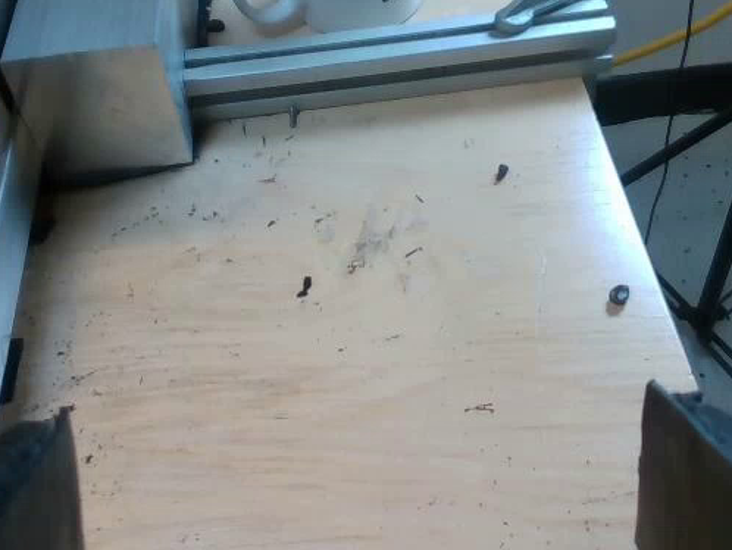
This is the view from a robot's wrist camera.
Query: At what distance from the camera does the spot at pixel 9,271 appear?
Result: 16.2 in.
Query: whether the spot at pixel 629,455 is farther from the viewer than the spot at pixel 183,66
Result: Nope.
Query: Tell me the distance between the camera and the metal rail at 394,50.
Result: 19.7 in.
